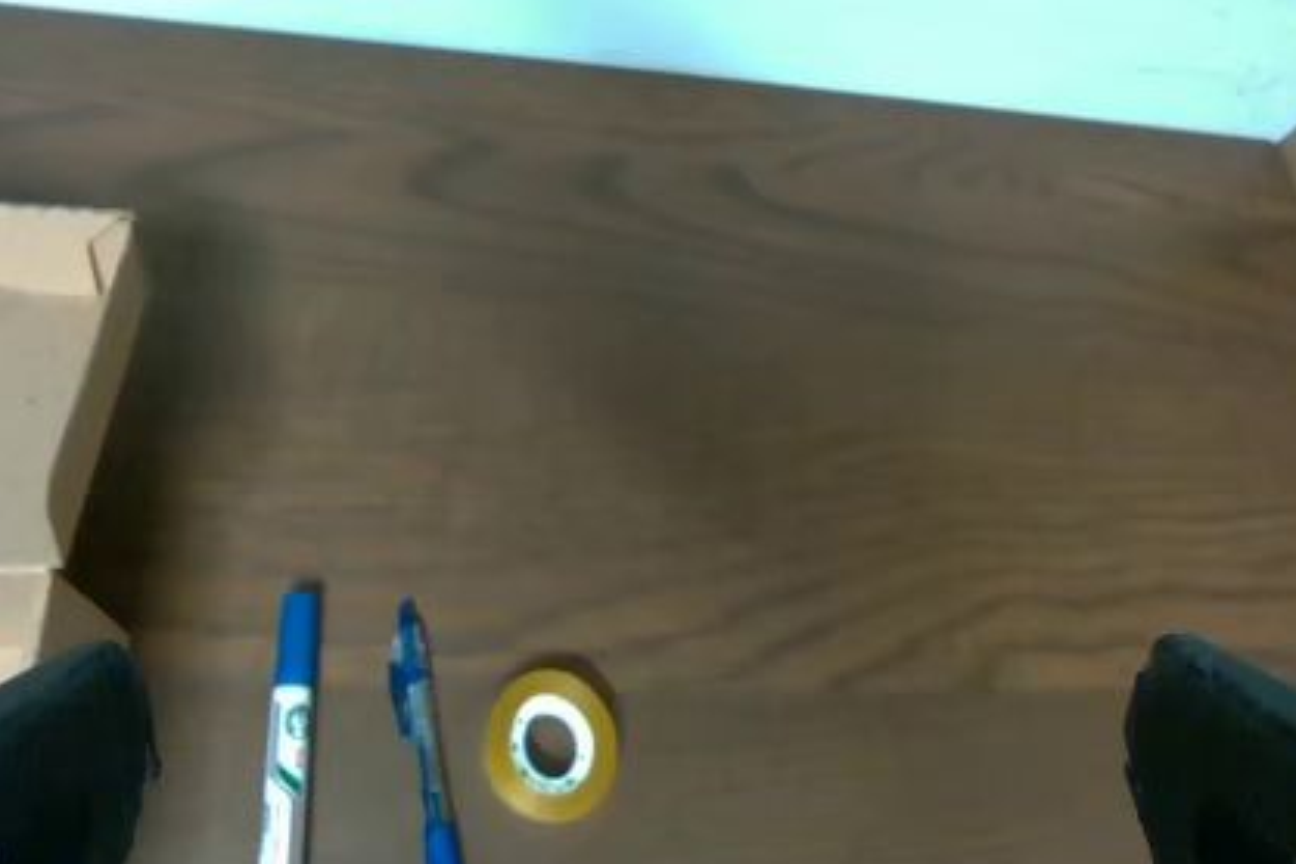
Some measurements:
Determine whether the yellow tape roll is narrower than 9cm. Yes.
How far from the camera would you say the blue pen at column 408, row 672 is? ~42.1cm.
